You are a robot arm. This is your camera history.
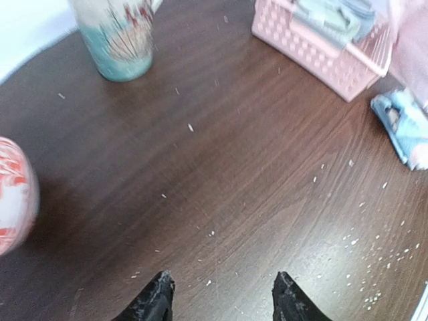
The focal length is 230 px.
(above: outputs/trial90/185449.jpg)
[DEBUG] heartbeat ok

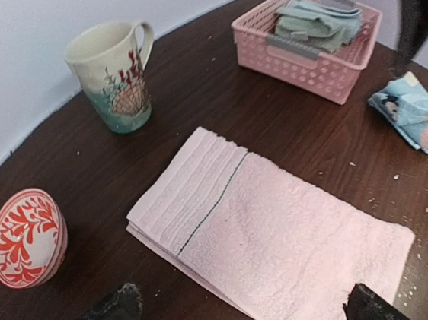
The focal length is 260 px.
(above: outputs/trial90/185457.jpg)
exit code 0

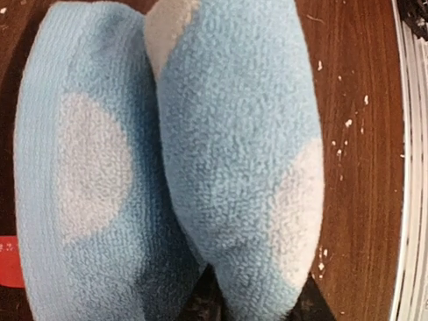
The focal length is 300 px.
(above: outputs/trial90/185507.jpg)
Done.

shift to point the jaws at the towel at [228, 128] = Left by 0.3 inches, then up by 2.3 inches.
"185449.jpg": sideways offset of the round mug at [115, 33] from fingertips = Left by 4.1 inches.
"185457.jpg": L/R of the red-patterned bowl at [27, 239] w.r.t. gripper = Left.
